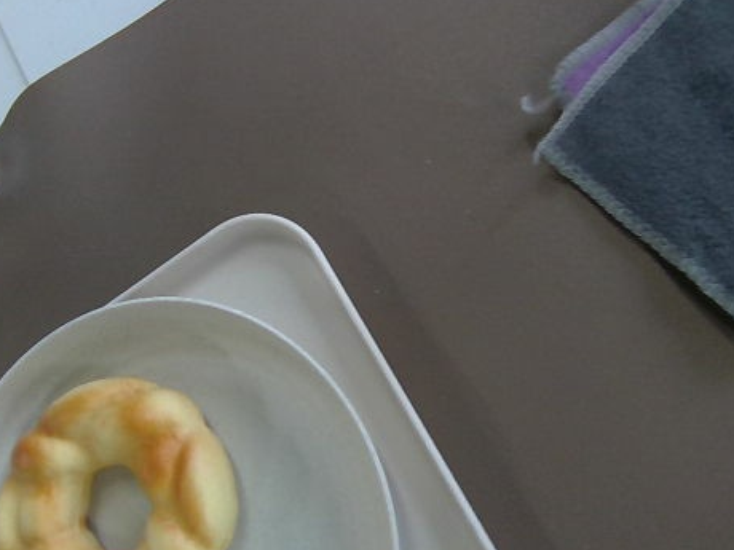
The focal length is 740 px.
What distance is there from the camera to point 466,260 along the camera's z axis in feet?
0.97

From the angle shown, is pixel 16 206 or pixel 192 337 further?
pixel 16 206

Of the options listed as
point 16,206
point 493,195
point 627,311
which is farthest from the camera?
point 16,206

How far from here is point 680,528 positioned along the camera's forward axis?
0.854 ft

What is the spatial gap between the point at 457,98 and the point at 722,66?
10.2cm

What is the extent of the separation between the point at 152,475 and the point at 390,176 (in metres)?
0.15

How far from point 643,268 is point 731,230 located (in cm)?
3.3

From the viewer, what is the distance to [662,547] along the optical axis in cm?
26.1

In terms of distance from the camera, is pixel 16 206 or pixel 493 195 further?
pixel 16 206

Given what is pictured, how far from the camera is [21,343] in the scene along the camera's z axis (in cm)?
35.4

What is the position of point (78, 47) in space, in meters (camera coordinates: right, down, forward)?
(-0.195, -0.155, 0.498)

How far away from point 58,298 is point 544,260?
0.22m

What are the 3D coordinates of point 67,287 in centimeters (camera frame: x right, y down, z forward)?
(-14.0, 0.6, 35.1)

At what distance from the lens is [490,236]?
293 millimetres

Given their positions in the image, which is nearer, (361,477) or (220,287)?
(361,477)

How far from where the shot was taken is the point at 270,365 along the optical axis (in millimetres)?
297

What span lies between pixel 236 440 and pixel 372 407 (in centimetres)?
5.7

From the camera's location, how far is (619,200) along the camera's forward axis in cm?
27.6

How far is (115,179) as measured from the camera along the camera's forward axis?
1.150 feet

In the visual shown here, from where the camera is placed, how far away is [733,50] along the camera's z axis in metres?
0.27

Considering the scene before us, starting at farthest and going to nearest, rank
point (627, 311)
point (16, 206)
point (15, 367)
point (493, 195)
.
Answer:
point (16, 206)
point (15, 367)
point (493, 195)
point (627, 311)

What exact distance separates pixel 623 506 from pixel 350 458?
100mm

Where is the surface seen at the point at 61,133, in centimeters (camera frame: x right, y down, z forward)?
(-15.0, -7.0, 36.3)
